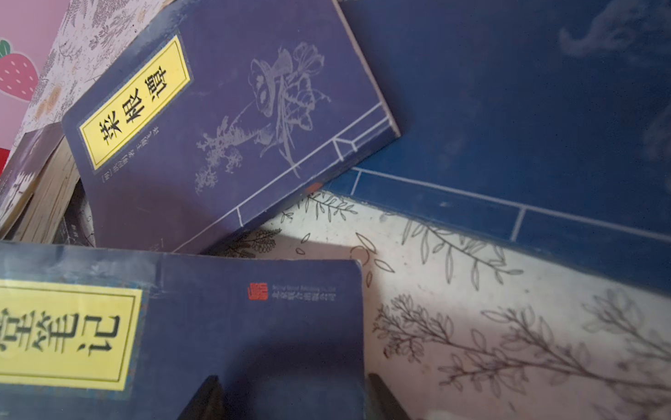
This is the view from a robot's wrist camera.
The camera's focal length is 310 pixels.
Determine whether pixel (558, 145) is positioned at a distance of less than 20 centimeters from the camera.
Answer:
yes
how far between pixel (168, 409) and pixel (416, 15)
I need it in centimeters. No need to be exact. Reply in plain English.
Answer:
They're about 15 centimeters apart.
quick q: pixel (140, 94) under 8.5 centimeters from the cam?
Answer:
no
